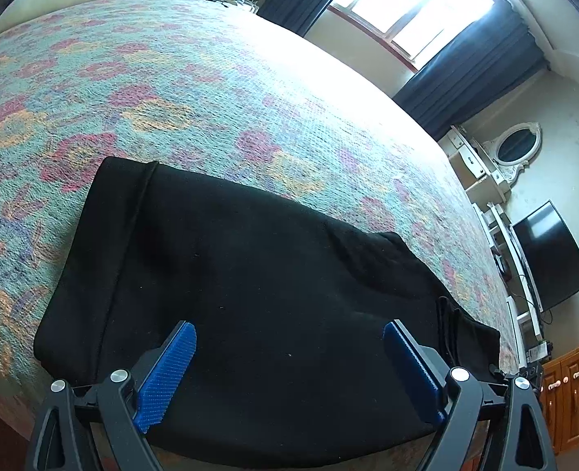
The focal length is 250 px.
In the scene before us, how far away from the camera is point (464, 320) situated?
300mm

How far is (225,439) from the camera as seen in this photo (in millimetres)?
100

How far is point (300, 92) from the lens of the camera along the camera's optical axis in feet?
1.567

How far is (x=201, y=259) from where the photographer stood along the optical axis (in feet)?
0.482

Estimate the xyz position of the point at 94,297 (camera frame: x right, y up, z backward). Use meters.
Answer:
(-0.109, -0.032, -0.106)

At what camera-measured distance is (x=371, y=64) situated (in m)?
2.210

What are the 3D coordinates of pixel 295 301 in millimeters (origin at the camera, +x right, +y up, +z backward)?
(4, -46, -169)

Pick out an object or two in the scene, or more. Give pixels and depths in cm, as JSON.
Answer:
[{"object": "pants", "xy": [254, 299], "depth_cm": 15.3}, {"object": "bed", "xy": [214, 91], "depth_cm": 30.9}]

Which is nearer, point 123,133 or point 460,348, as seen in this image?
point 123,133

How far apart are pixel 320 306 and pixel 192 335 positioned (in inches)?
4.12

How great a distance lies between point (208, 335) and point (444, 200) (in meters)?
0.783

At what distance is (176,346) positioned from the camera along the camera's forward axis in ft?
0.277

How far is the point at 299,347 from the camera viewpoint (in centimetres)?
15.5

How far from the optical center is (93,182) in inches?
5.06

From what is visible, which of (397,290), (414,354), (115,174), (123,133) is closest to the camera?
(414,354)

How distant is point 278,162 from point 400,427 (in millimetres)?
304

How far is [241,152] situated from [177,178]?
0.381 feet

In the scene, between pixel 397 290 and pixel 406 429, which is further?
pixel 397 290
